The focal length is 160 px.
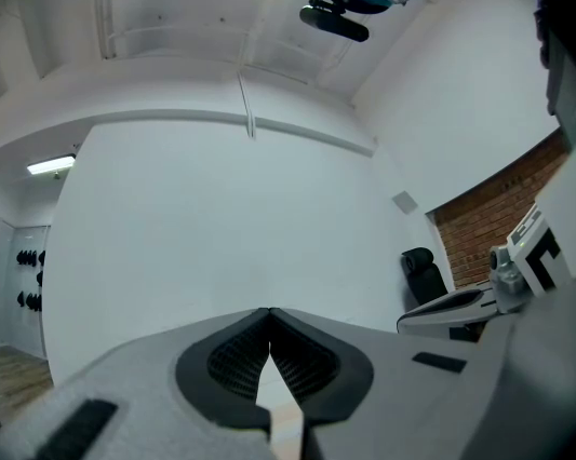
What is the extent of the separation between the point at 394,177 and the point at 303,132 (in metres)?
0.95

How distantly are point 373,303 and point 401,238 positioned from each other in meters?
0.68

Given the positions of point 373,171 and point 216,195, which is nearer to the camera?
point 216,195

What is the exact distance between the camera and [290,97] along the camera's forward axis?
1.27m

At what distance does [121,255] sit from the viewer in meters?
0.43

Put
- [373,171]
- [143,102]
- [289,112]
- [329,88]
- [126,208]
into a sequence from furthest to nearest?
[329,88]
[373,171]
[289,112]
[143,102]
[126,208]

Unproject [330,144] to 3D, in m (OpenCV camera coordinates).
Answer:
(0.369, -0.724, 1.285)

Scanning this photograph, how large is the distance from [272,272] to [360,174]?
1119 mm

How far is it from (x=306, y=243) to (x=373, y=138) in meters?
1.67

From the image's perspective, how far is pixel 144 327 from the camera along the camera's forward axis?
387mm

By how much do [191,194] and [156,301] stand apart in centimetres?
46.5

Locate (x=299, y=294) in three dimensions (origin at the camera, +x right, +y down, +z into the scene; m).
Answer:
(0.055, 0.279, 0.685)

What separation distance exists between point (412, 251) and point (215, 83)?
78.01 inches

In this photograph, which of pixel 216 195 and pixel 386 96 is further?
pixel 386 96

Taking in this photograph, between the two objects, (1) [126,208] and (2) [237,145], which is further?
(2) [237,145]

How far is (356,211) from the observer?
3.491ft

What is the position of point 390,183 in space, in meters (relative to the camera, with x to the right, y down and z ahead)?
(0.970, -0.434, 1.400)

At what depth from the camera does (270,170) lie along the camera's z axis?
884 millimetres

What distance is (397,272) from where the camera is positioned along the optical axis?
1.04 metres

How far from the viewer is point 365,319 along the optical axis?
789 mm

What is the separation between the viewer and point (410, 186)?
136.0 cm

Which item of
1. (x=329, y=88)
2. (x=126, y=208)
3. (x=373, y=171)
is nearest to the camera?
(x=126, y=208)

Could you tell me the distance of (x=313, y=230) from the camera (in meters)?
0.85
